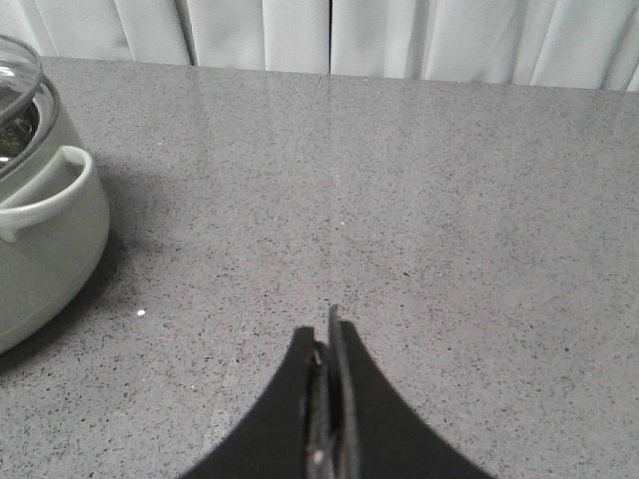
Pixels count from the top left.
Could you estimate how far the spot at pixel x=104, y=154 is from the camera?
Roughly 54 centimeters from the viewpoint.

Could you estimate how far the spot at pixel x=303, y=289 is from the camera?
Roughly 40 centimeters from the viewpoint.

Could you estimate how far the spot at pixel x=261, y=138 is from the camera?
Roughly 56 centimeters from the viewpoint.

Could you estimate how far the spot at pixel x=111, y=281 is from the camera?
Roughly 40 centimeters from the viewpoint.

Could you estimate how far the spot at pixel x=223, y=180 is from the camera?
Roughly 51 centimeters from the viewpoint.

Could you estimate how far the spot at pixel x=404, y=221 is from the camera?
Roughly 46 centimeters from the viewpoint.

